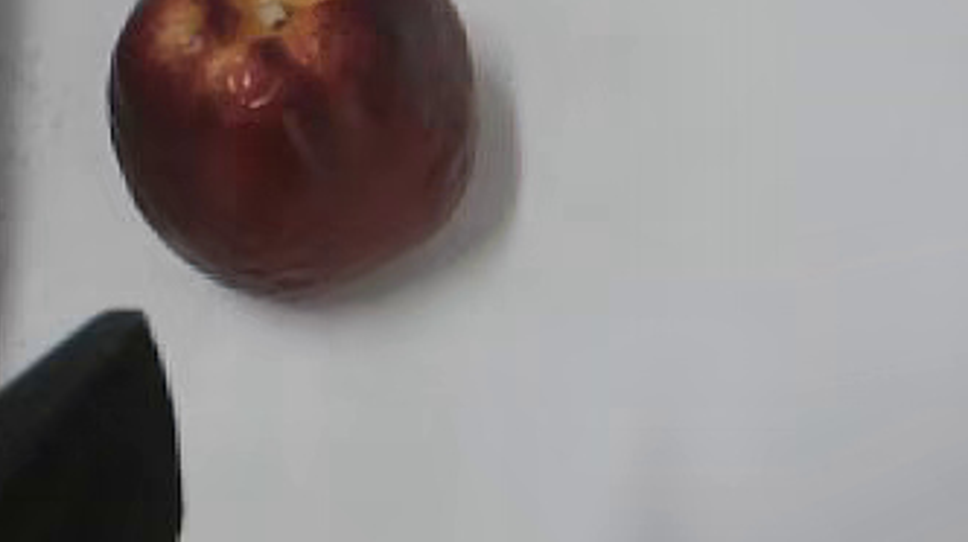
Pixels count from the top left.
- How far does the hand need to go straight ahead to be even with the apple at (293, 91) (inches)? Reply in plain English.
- The apple at (293, 91) lies ahead of the gripper tips, along the gripper axis, by 4.1 in.
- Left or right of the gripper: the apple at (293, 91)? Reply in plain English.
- In the photo, the apple at (293, 91) is found to the left of the gripper.
